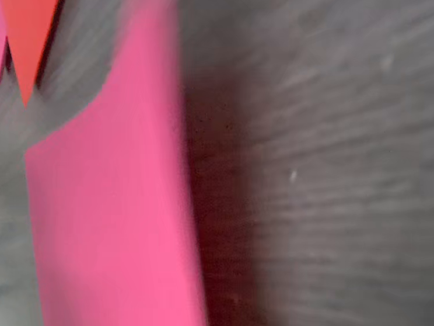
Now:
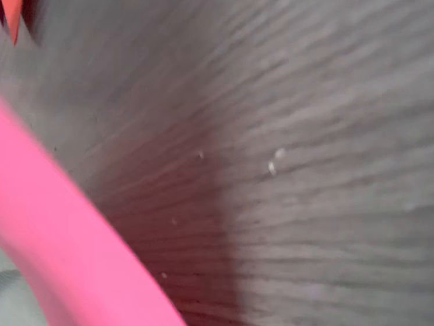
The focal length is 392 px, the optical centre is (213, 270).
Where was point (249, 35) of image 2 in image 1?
[303, 227]
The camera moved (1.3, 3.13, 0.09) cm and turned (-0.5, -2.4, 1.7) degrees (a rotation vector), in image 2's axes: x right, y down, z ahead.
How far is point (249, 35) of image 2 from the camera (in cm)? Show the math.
Same point in image 1: (303, 227)
Lens distortion: small, but non-square pixels can throw off triangulation
Depth ≈ 7.1 cm
